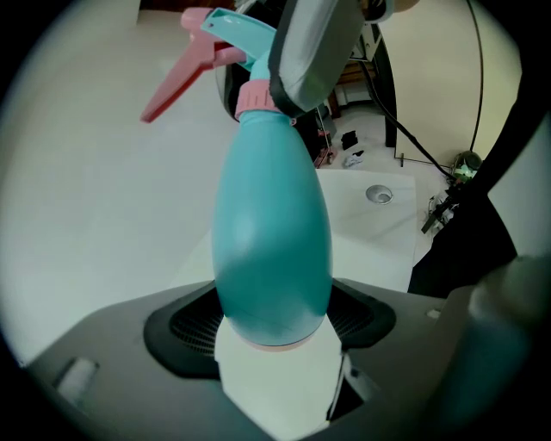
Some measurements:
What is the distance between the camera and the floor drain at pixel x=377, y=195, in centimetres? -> Close to 27.7 centimetres.
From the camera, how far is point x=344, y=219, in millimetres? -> Roughly 290 millimetres from the viewpoint.
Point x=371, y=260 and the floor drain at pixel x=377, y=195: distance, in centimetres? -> Estimated: 16.8 centimetres.
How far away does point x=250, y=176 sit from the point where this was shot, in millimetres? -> About 45 millimetres.
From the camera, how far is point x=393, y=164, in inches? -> Point x=393, y=164 sits about 46.7 inches away.
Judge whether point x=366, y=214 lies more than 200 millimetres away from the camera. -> Yes
